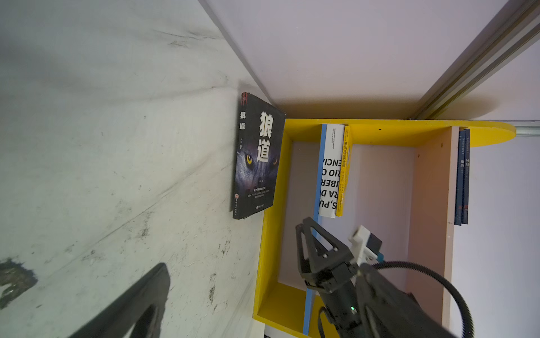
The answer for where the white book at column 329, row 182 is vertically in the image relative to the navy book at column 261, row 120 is down.
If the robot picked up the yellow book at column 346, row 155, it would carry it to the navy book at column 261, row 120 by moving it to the left in the frame.
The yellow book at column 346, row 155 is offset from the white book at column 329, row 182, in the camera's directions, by 1.5 inches to the right, 2.4 inches up and 0.3 inches back.
